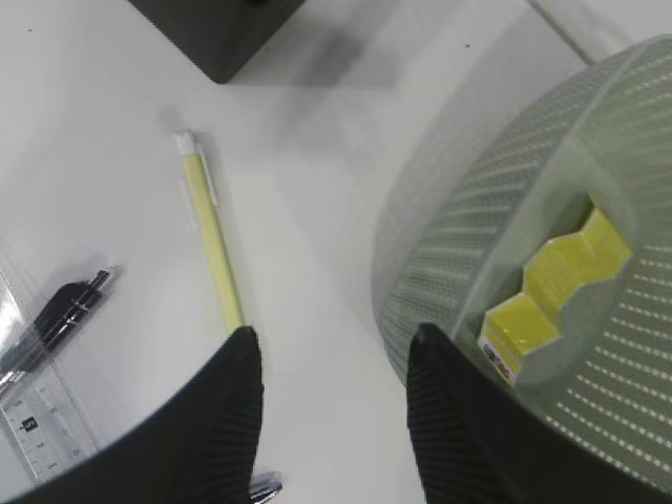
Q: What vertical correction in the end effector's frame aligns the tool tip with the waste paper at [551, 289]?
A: down by 0.086 m
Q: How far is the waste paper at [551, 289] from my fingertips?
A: 0.228 m
